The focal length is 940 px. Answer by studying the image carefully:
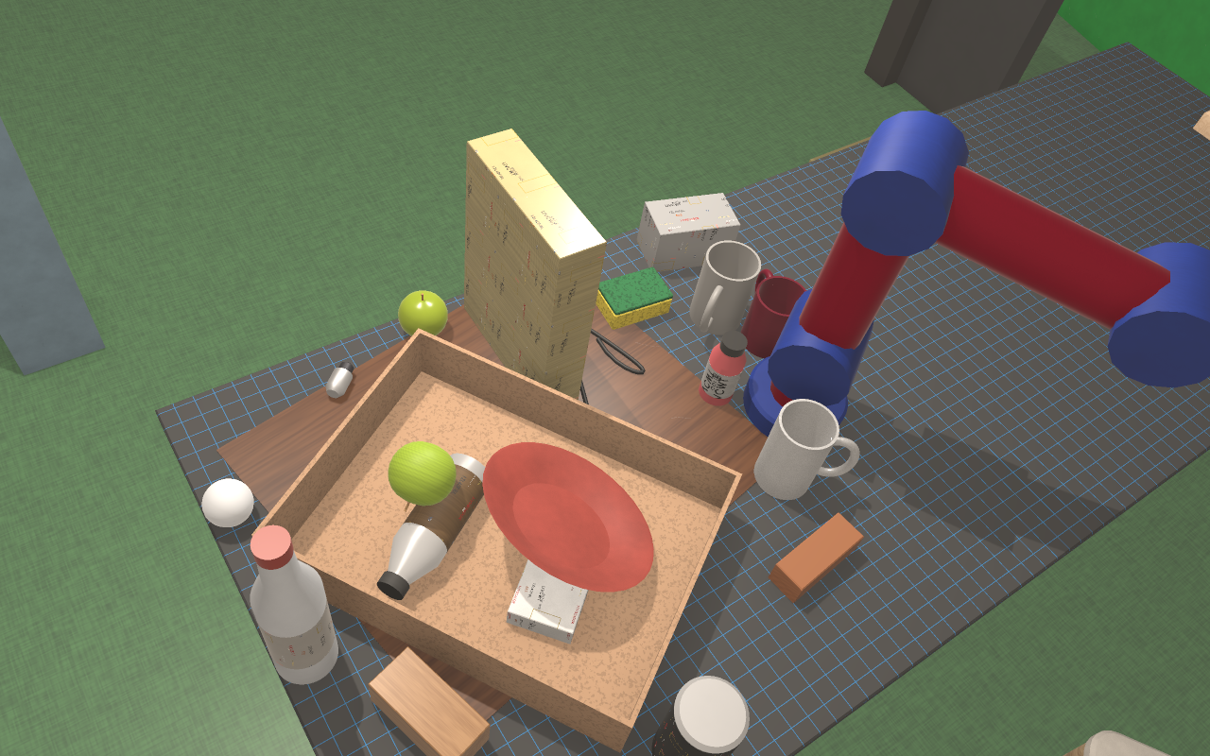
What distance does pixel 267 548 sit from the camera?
726mm

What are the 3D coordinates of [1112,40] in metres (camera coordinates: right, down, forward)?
(1.918, -1.278, 3.558)

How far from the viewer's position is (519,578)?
3.221ft

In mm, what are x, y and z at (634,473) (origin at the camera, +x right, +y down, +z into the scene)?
(34, 110, 1079)

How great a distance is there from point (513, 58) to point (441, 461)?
2.453m

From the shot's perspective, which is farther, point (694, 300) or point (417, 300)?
point (694, 300)

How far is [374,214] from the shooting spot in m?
2.576

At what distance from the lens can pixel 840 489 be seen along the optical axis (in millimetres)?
1109

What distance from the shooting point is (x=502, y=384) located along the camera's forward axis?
1.074m

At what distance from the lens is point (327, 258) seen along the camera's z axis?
2457mm

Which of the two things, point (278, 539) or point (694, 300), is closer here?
point (278, 539)

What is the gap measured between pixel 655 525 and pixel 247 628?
3.771 feet

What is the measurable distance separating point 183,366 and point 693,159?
62.14 inches

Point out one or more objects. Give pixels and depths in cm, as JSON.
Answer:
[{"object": "plate", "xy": [568, 517], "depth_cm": 99.9}, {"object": "mug", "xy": [765, 319], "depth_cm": 116.8}]

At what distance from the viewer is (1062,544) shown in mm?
1102

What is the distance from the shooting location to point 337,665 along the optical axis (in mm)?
908

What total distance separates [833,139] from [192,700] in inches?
95.40

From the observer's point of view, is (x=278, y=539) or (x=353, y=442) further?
(x=353, y=442)
